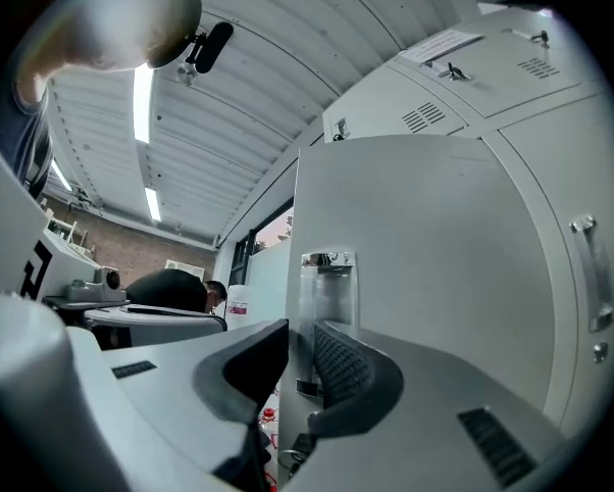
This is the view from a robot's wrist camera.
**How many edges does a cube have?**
Twelve edges

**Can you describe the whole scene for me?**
A gripper with dark, textured fingertips is in front of a grey metal cabinet door with a shiny handle. More cabinet doors are on the right, and a person with dark hair is bending over in the background on the left. The room has a ribbed pale ceiling with strip lights.

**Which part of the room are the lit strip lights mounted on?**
The ceiling

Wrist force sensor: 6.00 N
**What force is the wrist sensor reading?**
The wrist force sensor reads 6.00 N.

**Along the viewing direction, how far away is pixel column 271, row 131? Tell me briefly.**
1.46 m from the camera.

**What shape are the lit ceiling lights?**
Long, thin strips

